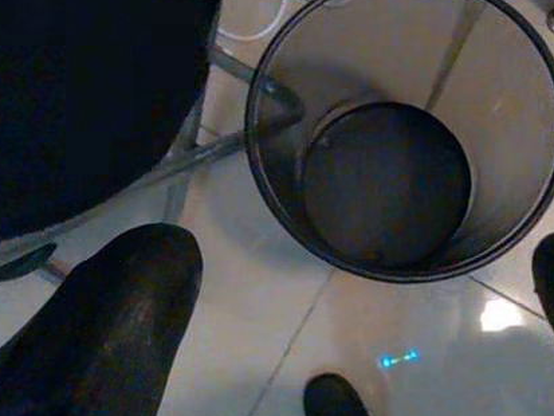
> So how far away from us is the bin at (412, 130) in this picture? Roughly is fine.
69 cm
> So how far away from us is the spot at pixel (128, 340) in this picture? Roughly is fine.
7 cm
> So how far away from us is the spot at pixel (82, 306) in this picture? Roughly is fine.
7 cm
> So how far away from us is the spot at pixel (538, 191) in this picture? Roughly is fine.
42 cm
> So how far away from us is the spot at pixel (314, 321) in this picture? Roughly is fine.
67 cm
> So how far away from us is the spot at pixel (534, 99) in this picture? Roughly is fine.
44 cm
